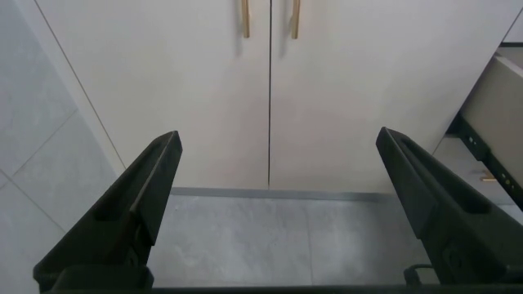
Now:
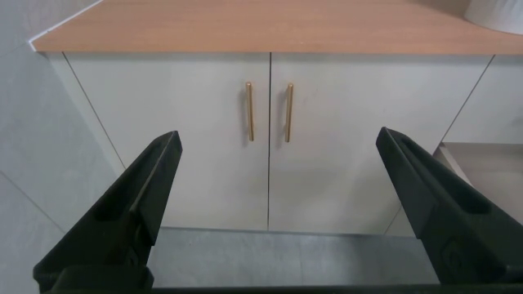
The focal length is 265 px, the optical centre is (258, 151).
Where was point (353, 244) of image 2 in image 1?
[369, 209]
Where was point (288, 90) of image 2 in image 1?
out of view
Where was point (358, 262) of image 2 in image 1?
[376, 229]
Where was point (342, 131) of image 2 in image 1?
[368, 25]
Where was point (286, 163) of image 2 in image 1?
[292, 84]
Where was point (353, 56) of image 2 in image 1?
out of view
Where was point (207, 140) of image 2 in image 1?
[190, 45]
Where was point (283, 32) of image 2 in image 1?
out of view
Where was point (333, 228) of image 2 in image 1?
[348, 185]
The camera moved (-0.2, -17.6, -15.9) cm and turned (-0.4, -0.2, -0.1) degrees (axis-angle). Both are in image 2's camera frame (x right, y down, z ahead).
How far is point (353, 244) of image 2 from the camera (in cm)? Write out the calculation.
Match in image 1: (369, 209)
Lens distortion: small
Without the rotation = (369, 209) rotated by (0.4, 0.2, 0.1) degrees = (370, 207)
Shift in y = 207 − 244 = -37 px
Pixels from centre = 207 − 151 = 56 px
Depth = (focal length × move down − pixels from centre × move ahead) / shift = (265 × (-17.6) − 56 × (-15.9)) / (-37) = (-4664 − (-890.4)) / (-37) = -3773.6 / (-37) = 102.0 cm
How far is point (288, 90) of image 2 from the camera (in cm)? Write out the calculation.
Match in image 1: out of view, so can't triangulate
Depth ≈ 51.9 cm
